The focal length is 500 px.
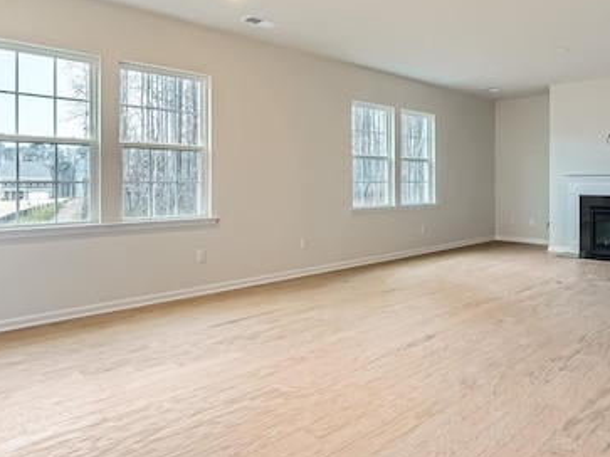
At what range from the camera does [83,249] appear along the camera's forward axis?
4.38m

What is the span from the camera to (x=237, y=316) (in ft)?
14.0

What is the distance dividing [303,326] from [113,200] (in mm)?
1966

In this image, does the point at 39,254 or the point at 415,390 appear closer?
the point at 415,390

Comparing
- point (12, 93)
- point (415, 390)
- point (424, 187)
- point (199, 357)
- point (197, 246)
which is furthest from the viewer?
point (424, 187)

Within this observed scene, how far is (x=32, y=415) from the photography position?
8.87ft

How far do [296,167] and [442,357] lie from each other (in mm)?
3100

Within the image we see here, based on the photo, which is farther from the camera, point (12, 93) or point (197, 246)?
point (197, 246)

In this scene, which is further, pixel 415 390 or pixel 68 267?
pixel 68 267

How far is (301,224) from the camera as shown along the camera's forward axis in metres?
5.81

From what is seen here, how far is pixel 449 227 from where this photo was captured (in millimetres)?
7799

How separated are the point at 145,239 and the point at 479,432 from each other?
337 cm

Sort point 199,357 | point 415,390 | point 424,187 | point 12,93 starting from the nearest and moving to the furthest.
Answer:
point 415,390, point 199,357, point 12,93, point 424,187

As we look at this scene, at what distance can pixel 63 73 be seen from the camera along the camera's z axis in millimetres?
4255

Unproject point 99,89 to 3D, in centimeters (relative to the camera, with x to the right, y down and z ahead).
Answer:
(-169, -117, 438)

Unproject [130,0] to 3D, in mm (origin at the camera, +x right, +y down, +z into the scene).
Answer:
(-1439, -1905, 4255)

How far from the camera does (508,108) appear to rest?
839 centimetres

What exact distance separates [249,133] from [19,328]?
2.57 meters

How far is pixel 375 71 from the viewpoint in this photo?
21.2ft

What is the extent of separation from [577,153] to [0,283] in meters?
6.92

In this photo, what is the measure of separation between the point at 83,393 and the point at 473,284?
12.0 feet

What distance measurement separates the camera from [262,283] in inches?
216

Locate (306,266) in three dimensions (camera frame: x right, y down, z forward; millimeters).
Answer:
(45, 420, 5908)
